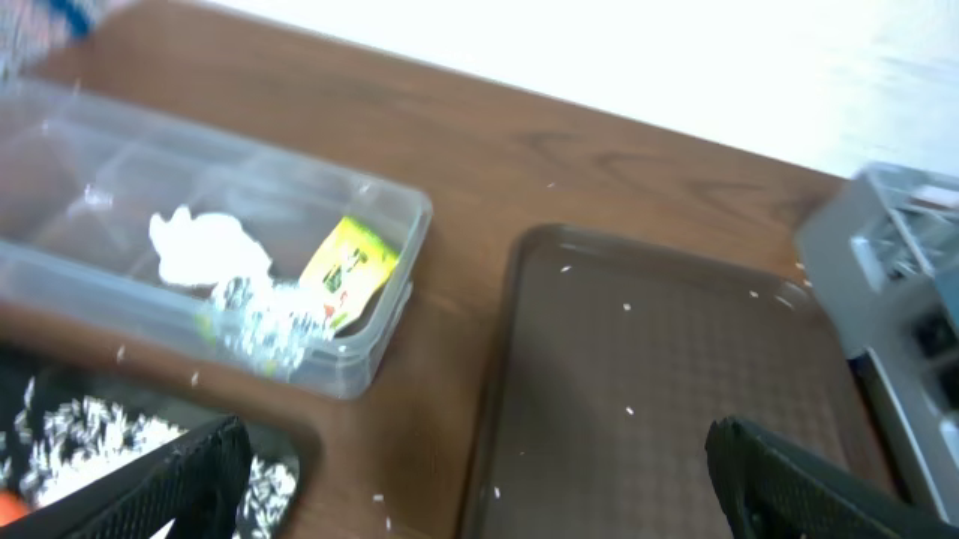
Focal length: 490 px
Operator: Guess how far the tub at (90, 277) is from the lens.
A) 274 millimetres
B) 184 millimetres
Robot: A)
Operator: you're the gripper. is the serving tray at (676, 375) less than 800 millimetres from your fingertips?
A) No
B) Yes
Robot: B)
